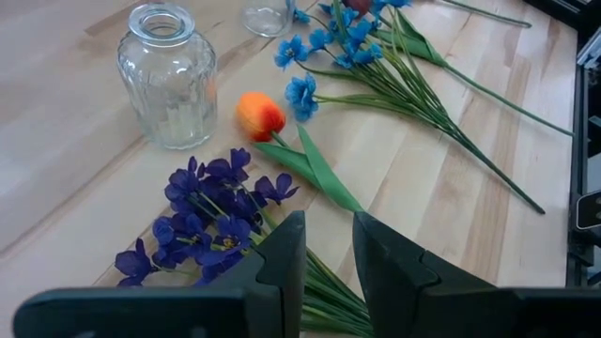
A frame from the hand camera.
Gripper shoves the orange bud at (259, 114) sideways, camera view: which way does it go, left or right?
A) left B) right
A
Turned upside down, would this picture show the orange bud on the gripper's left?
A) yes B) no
B
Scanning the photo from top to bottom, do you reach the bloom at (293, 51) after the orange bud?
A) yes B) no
B
